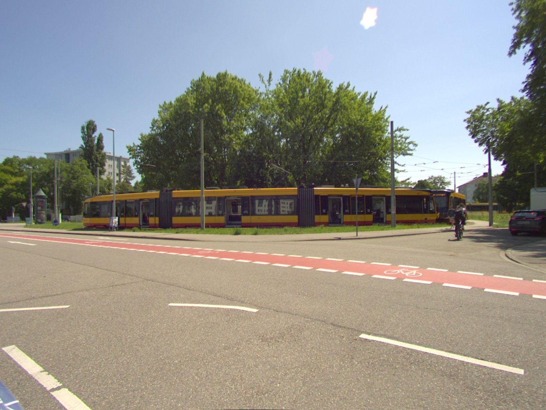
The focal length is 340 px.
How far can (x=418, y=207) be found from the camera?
30794mm

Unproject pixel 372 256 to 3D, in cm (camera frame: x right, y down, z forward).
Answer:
(321, 160, 1120)

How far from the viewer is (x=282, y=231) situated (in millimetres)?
24502

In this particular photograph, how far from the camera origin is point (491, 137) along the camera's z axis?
27.4m

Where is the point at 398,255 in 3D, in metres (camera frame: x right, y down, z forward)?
(4.07, 1.60, 11.31)

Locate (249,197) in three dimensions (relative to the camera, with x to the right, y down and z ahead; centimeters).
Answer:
(-190, -60, 2703)

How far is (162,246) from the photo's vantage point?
16.2 m

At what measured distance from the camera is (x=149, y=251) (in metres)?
13.3

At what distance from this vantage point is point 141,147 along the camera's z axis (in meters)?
46.5

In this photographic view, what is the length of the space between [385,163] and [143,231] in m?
29.7

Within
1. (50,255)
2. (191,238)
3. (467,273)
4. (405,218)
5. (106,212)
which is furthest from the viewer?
(106,212)

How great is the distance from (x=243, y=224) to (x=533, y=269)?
2012 centimetres

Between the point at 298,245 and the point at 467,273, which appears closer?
the point at 467,273

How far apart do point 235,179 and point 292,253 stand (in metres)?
29.8

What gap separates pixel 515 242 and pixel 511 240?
1408mm

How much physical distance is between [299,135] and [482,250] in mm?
29346

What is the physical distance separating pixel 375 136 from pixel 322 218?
1944cm

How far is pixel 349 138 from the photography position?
3917 centimetres

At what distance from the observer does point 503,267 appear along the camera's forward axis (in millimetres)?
9079

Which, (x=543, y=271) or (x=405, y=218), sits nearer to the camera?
(x=543, y=271)

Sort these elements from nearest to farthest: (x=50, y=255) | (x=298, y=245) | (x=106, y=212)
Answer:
1. (x=50, y=255)
2. (x=298, y=245)
3. (x=106, y=212)

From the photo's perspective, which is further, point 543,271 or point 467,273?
point 543,271

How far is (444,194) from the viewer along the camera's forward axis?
3338 cm
